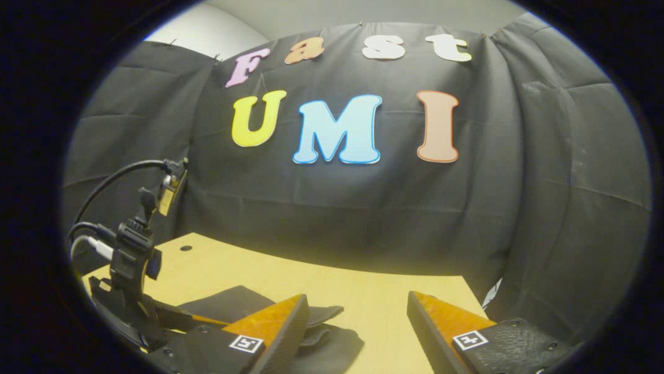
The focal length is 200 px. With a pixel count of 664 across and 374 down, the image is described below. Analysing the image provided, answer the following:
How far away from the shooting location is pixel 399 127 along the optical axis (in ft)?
2.33

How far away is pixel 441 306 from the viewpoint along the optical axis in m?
0.09

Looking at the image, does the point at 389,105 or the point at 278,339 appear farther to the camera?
the point at 389,105

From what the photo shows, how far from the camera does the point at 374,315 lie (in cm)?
34.1

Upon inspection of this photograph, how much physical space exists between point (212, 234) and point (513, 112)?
1690 mm

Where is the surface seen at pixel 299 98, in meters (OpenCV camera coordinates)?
(-0.169, -0.483, 0.864)

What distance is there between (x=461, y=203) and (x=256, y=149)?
3.104 feet

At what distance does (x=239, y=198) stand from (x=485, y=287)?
124.5 centimetres

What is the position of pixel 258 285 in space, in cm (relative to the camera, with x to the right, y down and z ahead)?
(-21.9, 30.4, 47.0)

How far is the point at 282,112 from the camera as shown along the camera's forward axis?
0.89m

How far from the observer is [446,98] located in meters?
0.66

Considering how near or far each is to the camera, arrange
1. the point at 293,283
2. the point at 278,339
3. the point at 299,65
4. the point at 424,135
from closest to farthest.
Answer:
1. the point at 278,339
2. the point at 293,283
3. the point at 424,135
4. the point at 299,65

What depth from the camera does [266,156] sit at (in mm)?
893

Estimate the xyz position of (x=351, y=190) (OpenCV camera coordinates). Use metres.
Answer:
(0.075, 0.016, 0.754)

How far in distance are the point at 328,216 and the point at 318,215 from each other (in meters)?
0.04

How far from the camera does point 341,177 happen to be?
0.77m

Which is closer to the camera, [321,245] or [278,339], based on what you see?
[278,339]

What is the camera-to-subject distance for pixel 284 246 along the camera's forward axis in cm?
83.2

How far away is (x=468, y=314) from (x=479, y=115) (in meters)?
0.88

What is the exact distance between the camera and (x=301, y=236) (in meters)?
0.81

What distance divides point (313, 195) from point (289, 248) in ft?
0.94

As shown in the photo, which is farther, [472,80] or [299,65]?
[299,65]

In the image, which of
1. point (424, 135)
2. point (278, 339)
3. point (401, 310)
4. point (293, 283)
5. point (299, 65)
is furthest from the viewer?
point (299, 65)
